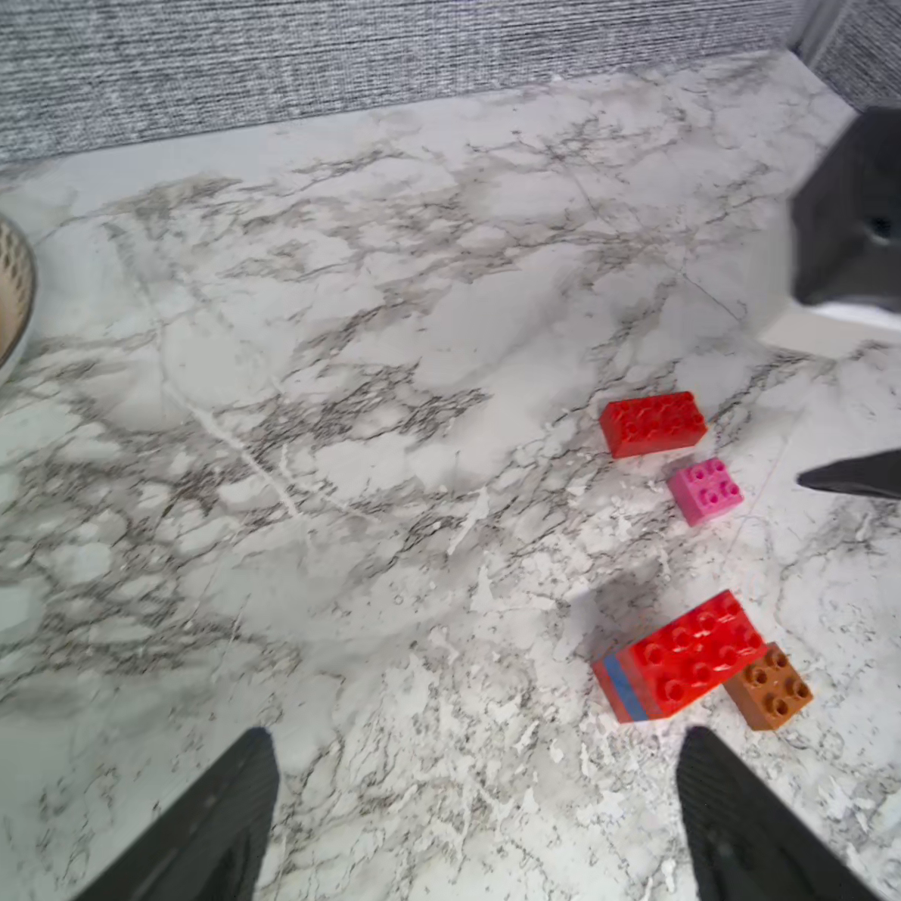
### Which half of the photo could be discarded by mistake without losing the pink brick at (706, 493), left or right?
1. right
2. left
2. left

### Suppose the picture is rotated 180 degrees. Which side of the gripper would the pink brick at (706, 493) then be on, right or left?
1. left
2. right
1. left

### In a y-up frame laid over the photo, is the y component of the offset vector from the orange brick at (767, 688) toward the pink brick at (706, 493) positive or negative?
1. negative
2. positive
2. positive

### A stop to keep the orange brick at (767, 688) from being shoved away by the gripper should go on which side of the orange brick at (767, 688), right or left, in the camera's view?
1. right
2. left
1. right

